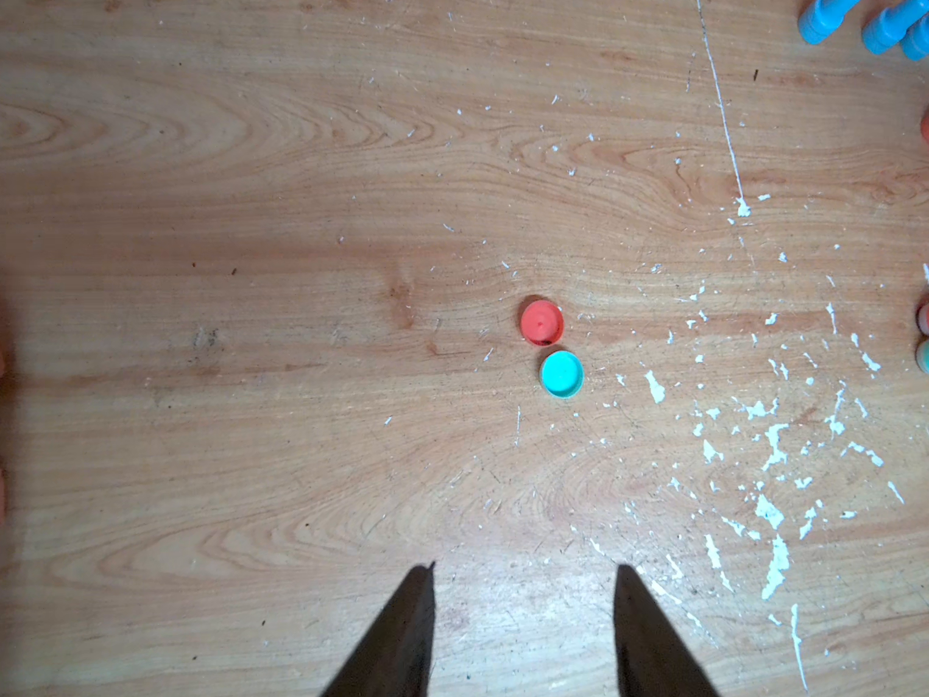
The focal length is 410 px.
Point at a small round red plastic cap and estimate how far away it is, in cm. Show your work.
Pixel: (543, 323)
Opposite edges: (542, 300), (542, 346)
Size in pixels = 346 - 300 = 46 px
Physical size ≈ 2.6 cm
Distance from the camera = focal length × physical size / size in pixels = 410 × 2.6 / 46 = 23.2 cm
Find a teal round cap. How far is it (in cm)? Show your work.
Pixel: (563, 374)
Opposite edges: (546, 358), (579, 390)
Size in pixels = √((579 - 546)² + (390 - 358)²) = 46 px
Physical size ≈ 2.7 cm
Distance from the camera = focal length × physical size / size in pixels = 410 × 2.7 / 46 = 24.1 cm
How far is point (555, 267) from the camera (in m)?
0.259
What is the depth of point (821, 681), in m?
0.269
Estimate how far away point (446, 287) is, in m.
0.244
